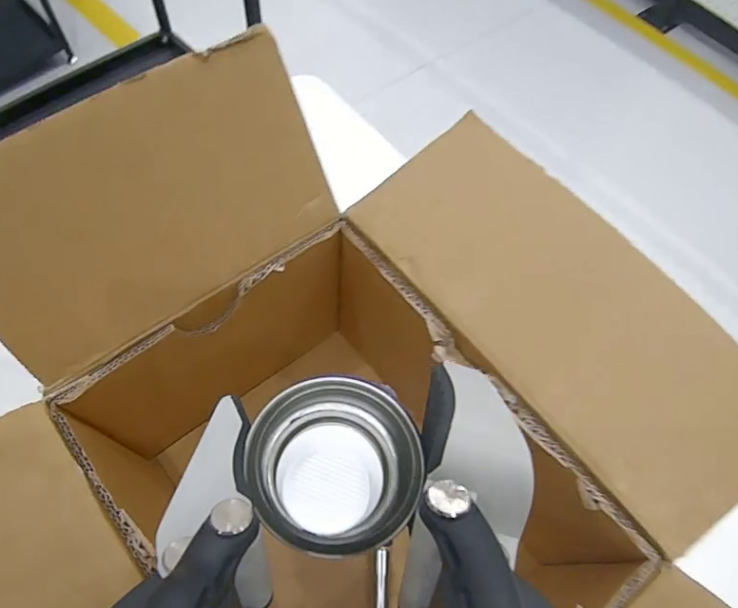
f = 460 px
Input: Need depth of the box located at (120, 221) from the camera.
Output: Somewhere near 26.9 centimetres.
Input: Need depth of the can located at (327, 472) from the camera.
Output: Somewhere near 9.1 centimetres.
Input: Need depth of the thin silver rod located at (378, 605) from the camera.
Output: Somewhere near 33.2 centimetres.
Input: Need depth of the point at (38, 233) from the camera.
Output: Somewhere near 24.8 centimetres.
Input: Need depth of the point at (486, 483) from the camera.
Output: Somewhere near 8.9 centimetres.
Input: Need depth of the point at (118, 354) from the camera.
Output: Somewhere near 28.5 centimetres.
